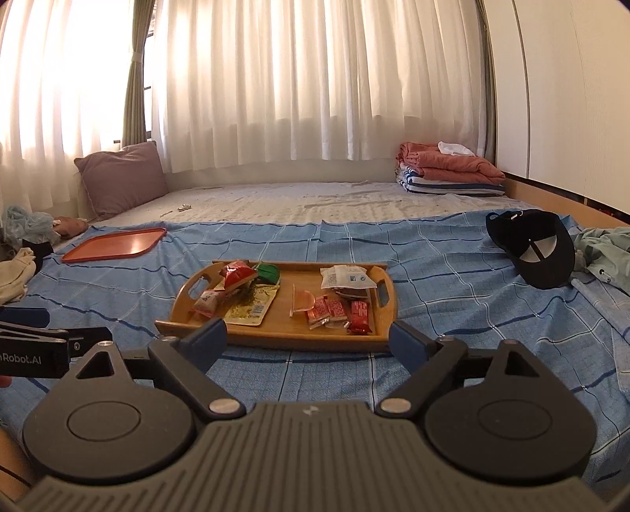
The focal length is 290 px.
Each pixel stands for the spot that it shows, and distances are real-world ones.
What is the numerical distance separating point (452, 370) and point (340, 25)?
6.142ft

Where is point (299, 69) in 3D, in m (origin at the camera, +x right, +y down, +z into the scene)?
(-0.078, -1.072, 1.490)

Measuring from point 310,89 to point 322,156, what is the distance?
1.360 feet

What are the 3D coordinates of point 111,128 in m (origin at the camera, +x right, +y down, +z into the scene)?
(-1.246, -0.762, 1.390)

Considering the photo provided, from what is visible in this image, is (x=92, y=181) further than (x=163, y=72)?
No

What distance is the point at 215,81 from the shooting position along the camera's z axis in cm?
153.5

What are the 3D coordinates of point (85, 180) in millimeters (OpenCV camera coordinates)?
(-1192, -375, 1169)

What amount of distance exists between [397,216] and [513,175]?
2.783ft

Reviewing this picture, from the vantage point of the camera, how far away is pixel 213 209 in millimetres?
1220

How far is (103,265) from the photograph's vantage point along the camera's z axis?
2.177 ft

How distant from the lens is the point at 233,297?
1.649 ft

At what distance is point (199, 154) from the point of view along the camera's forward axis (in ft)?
5.665

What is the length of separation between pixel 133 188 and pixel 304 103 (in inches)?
43.89

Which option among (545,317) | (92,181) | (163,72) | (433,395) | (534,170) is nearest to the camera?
(433,395)

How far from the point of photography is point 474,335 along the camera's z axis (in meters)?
0.376

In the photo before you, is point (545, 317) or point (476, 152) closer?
point (545, 317)

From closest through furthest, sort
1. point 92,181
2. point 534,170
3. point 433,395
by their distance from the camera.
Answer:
point 433,395
point 534,170
point 92,181

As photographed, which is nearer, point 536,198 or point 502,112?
point 536,198

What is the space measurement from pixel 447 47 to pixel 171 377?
6.695ft

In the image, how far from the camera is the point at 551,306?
37.4 cm

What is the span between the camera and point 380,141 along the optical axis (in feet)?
5.386

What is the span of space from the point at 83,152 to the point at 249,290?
145.7cm

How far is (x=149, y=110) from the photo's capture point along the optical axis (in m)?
1.663
